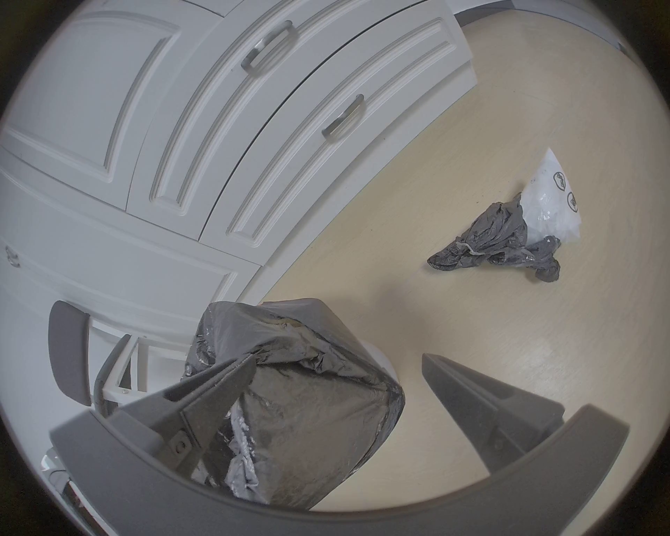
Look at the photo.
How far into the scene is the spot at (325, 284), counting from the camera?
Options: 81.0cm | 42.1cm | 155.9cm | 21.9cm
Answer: 42.1cm
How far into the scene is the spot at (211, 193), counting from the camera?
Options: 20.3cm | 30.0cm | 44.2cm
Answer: 30.0cm
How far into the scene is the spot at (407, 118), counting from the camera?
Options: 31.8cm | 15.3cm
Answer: 31.8cm
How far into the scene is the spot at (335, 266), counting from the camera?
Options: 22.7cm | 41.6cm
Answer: 41.6cm
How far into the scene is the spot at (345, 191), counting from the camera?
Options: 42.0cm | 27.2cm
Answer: 42.0cm
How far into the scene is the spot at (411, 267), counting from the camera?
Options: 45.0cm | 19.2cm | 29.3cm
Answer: 29.3cm
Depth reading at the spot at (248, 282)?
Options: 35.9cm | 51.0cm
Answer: 51.0cm
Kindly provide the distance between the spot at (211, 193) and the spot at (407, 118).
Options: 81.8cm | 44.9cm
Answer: 44.9cm
